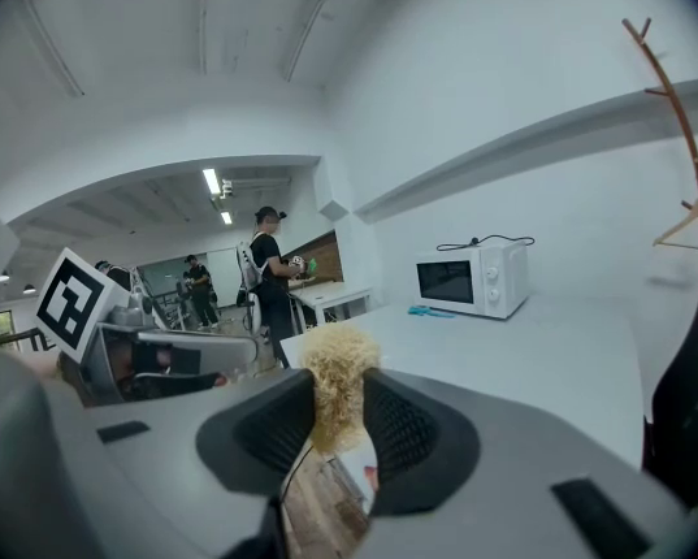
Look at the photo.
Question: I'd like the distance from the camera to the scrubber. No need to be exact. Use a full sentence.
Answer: The scrubber is at a depth of 0.1 m.

